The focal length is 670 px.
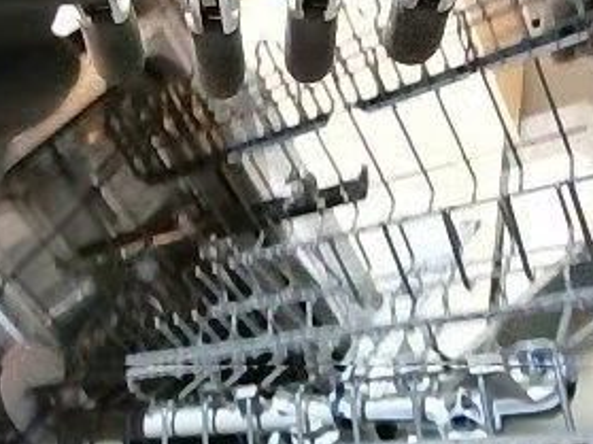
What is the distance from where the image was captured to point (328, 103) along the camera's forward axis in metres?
0.541

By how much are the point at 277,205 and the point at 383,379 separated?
26.5 cm

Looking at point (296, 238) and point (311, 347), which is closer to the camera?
point (311, 347)

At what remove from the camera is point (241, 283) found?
57.3cm

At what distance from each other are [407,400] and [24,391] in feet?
0.870

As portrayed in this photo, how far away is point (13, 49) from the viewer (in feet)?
0.186

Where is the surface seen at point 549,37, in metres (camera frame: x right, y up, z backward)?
(0.157, 0.116, -0.446)

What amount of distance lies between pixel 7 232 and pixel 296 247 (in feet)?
0.765

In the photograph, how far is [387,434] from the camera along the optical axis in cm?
35.2

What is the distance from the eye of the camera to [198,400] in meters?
0.407

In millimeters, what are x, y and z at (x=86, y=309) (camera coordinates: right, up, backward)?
(-167, -69, -515)

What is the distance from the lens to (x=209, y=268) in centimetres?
59.8

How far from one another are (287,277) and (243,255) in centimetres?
7.5

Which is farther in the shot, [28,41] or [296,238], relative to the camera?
[296,238]

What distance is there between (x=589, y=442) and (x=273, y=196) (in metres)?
0.401

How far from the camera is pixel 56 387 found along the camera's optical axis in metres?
0.463

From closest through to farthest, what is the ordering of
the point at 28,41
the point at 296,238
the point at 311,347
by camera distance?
the point at 28,41 → the point at 311,347 → the point at 296,238

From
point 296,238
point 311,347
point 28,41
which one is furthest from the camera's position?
point 296,238

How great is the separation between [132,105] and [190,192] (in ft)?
0.301

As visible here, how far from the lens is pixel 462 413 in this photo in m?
0.321

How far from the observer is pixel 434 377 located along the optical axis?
34.5 cm

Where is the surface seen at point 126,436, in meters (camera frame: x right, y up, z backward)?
(-0.111, -0.140, -0.422)

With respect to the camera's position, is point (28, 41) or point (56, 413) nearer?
point (28, 41)
